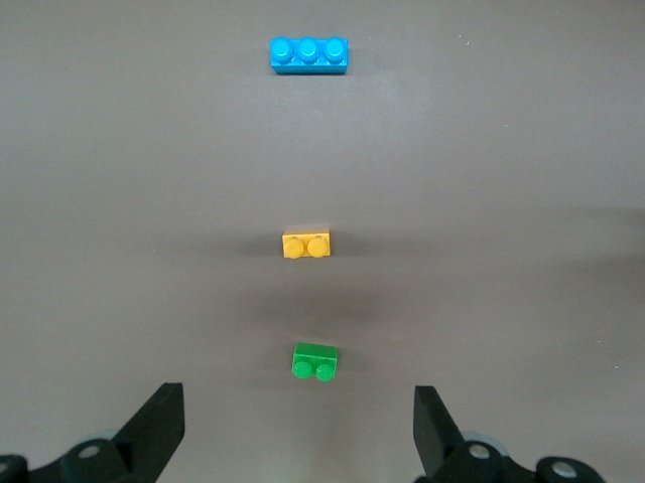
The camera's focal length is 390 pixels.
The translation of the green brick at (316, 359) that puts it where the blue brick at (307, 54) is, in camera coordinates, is 0 inches to the left, 15 inches up and 4 inches back.
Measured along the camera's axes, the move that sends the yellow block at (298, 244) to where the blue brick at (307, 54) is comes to 1 inch to the right, 9 inches up and 2 inches back.
